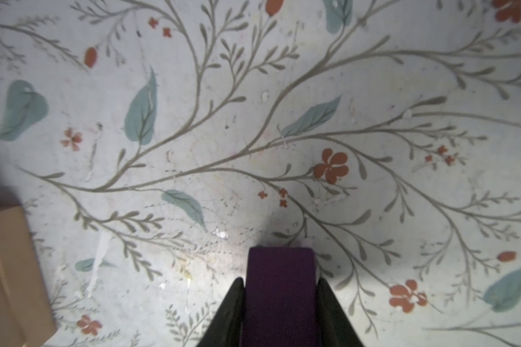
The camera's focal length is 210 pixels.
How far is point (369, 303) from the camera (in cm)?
10.8
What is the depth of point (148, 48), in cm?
9.0
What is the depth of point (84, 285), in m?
0.12
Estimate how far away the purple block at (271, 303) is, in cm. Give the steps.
Physical size ≈ 2.8 cm
Opposite edges: (245, 303), (316, 303)
Size in pixels = 316 - 245 = 71 px
Distance from the camera = focal length × physical size / size in pixels = 210 × 2.8 / 71 = 8.3 cm
